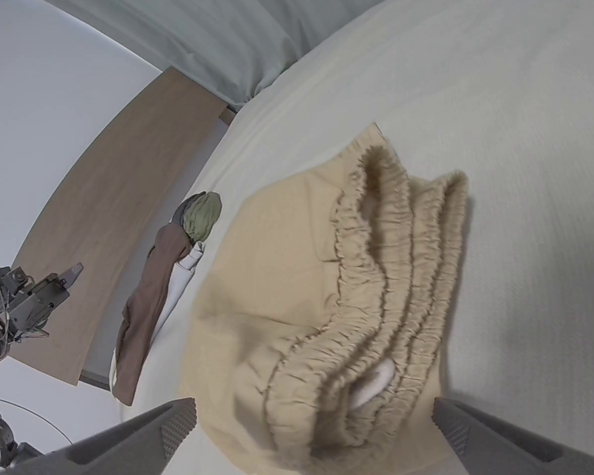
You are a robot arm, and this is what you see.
Guess how far point 539,162 is from the lens.
A) 10.4 cm
B) 5.9 cm
A)
Quick one: depth of point 279,49?
A) 106.1 cm
B) 56.3 cm
A)
Looking at this photo, is point 90,235 farther from the camera than point 462,275?
A) No
B) Yes
B)
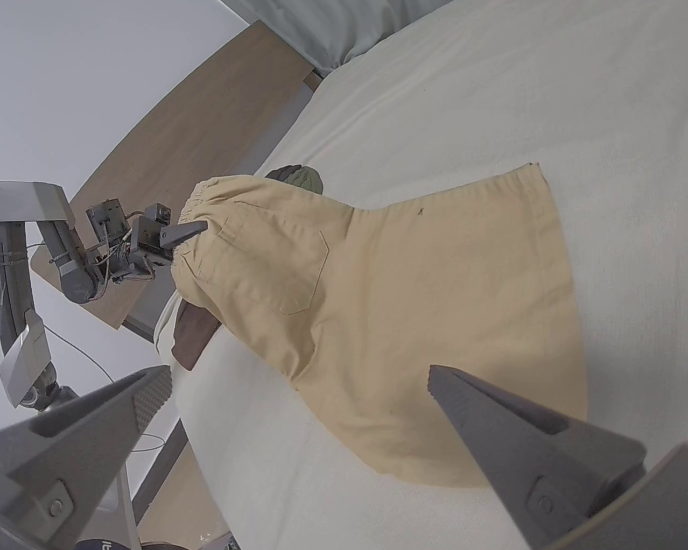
Guess how far point 356,465 is from the lens.
A) 34.1 cm
B) 21.8 cm
B)
Quick one: depth of point 299,106?
A) 118.1 cm
B) 68.3 cm
A)
Looking at this photo, is point 52,177 farther from the camera than point 349,184?
A) Yes
B) No
A)
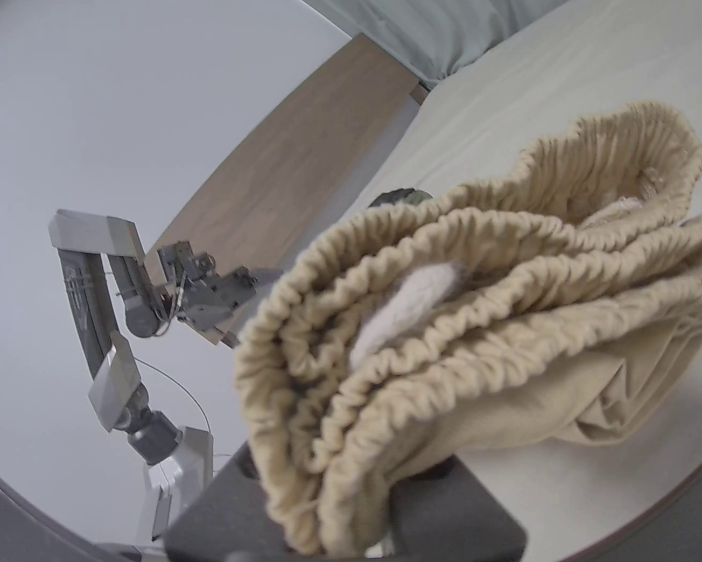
Guess how far point 355,97 is from the lens.
A) 52.6 cm
B) 105.3 cm
B)
Quick one: depth of point 206,88?
A) 330.6 cm
B) 212.0 cm
C) 87.2 cm
D) 136.0 cm
C)
Looking at this photo, is point 415,54 farther from the camera than point 445,106?
A) Yes
B) No
A)
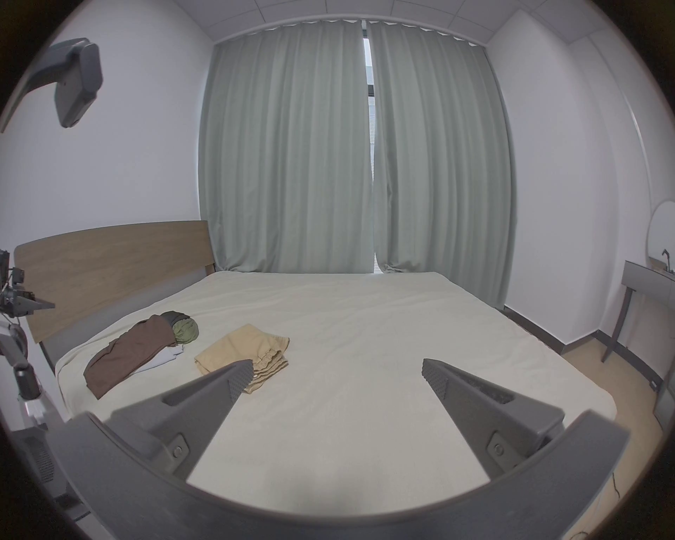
Guess how far point 278,166 is from the lens.
A) 130.0 cm
B) 196.6 cm
A)
Quick one: depth of point 201,166?
A) 494.9 cm
B) 61.2 cm
C) 246.6 cm
D) 122.9 cm
D)
